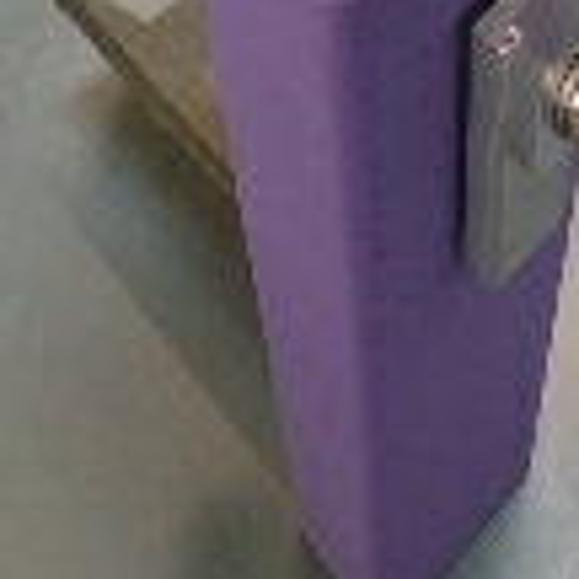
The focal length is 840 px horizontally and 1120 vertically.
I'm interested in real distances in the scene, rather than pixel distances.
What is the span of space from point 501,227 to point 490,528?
0.331 feet

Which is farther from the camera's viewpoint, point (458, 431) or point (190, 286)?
point (190, 286)

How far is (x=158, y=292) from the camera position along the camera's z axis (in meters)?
0.271

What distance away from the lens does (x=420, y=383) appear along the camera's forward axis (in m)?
0.169

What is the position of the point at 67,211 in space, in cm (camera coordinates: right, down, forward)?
(-7.2, -1.9, 29.0)

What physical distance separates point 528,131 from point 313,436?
0.086 m

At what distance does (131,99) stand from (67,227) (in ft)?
0.151

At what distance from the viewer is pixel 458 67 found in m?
0.128

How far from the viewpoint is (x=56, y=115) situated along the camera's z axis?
0.310 m

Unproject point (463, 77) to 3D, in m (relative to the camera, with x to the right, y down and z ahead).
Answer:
(0.028, -0.025, 0.130)

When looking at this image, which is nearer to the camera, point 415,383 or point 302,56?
point 302,56

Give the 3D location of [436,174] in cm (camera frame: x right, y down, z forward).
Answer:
(2.5, -1.4, 13.8)

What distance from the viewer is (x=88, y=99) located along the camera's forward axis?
1.025ft

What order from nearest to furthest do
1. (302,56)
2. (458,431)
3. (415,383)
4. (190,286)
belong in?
(302,56), (415,383), (458,431), (190,286)

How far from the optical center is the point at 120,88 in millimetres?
313

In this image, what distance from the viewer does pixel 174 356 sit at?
260 mm

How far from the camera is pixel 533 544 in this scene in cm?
21.9

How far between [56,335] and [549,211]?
16.7 centimetres

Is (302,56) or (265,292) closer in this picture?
(302,56)

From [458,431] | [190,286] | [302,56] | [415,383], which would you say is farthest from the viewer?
[190,286]

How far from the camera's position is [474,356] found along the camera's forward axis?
0.589 feet

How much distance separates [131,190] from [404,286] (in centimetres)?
16.2
